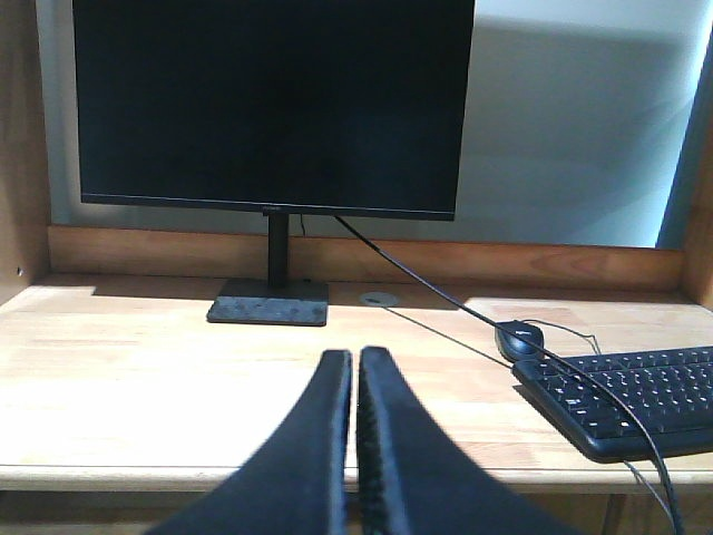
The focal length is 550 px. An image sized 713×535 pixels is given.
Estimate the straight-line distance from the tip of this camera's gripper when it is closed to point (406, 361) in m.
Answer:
0.582

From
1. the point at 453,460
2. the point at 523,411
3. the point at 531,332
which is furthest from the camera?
the point at 531,332

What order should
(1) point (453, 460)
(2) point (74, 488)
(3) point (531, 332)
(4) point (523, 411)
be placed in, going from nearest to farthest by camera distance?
1. (1) point (453, 460)
2. (2) point (74, 488)
3. (4) point (523, 411)
4. (3) point (531, 332)

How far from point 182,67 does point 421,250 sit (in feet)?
1.680

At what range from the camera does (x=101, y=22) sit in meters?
0.696

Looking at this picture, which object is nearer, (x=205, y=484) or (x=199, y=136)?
(x=205, y=484)

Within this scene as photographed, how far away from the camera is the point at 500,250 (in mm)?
1034

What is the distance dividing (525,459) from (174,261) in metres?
0.629

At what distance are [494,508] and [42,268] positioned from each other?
974 millimetres

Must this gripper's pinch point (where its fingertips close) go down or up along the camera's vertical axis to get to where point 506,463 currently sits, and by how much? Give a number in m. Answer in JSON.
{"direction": "down", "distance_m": 0.180}

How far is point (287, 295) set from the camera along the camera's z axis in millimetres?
895

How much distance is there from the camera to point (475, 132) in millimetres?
963

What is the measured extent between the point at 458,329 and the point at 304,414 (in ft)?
2.496

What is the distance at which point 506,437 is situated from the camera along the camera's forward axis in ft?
1.887

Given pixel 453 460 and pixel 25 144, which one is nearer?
pixel 453 460

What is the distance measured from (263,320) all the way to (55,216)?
40.1 cm

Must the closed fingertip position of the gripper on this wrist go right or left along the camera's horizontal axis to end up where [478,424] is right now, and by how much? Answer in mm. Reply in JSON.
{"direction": "right", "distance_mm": 125}

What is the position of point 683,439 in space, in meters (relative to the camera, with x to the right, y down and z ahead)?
(0.317, 0.188, 0.547)

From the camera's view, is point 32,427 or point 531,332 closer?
point 32,427

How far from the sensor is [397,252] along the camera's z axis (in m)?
1.009

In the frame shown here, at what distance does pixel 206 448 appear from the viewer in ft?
1.662

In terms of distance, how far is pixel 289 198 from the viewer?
794 mm

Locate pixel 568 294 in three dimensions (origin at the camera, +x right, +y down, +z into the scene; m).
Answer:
(0.386, 0.085, 1.026)

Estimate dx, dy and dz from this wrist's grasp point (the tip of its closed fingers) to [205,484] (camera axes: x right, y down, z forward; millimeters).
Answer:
(-133, 174, 359)

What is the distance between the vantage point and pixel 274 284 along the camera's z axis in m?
0.930

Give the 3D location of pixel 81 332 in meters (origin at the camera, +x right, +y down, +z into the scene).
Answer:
(-0.349, 0.106, 0.699)

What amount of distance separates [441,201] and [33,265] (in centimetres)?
63.3
